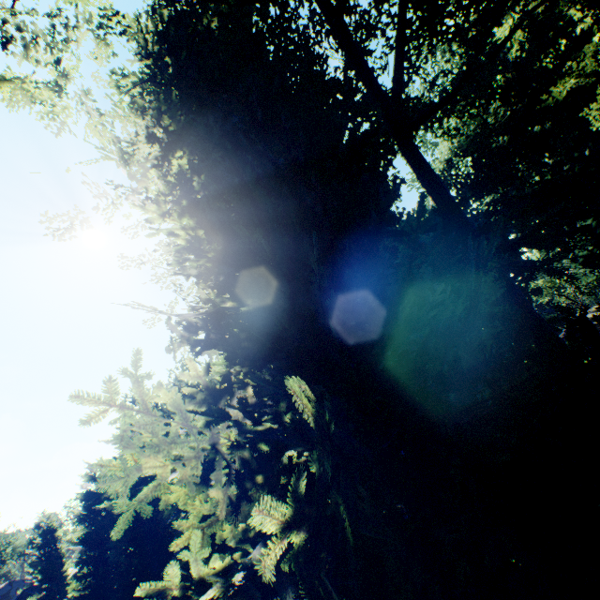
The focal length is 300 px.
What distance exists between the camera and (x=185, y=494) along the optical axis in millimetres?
5824

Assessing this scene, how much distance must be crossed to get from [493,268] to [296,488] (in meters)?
2.60

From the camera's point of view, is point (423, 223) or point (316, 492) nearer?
point (316, 492)

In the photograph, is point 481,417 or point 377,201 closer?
point 481,417

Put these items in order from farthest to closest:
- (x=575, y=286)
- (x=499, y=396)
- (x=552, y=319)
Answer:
(x=575, y=286) > (x=552, y=319) > (x=499, y=396)

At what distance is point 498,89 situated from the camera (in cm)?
431

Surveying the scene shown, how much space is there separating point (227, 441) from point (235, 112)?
6.96 m

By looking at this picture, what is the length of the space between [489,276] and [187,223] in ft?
21.6

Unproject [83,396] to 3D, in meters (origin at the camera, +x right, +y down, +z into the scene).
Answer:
(-3.15, 1.40, 4.37)

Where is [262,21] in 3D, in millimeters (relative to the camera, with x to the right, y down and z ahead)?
(-650, -4895, 5266)

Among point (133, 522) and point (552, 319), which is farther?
point (133, 522)

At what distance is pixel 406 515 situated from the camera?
5848mm

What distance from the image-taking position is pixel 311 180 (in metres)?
6.67

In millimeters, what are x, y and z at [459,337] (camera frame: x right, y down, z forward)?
(1796, 416, 3371)

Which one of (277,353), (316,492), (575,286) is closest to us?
(316,492)

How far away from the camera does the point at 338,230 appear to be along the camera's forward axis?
21.6 ft

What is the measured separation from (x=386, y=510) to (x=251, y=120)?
7.43 meters

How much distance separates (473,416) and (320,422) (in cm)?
194

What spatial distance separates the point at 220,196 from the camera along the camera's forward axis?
6938 millimetres

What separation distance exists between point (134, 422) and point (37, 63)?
9.39 meters

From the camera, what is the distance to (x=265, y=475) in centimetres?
541

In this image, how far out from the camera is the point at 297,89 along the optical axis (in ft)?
24.9

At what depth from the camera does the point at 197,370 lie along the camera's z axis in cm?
518
